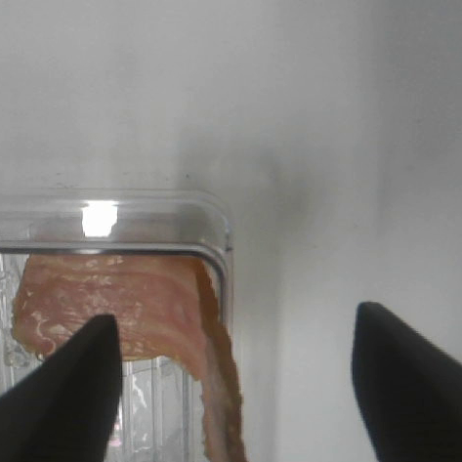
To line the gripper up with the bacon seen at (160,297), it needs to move 2.2cm to the left.
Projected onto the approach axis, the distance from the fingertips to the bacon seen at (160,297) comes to 4.2cm.
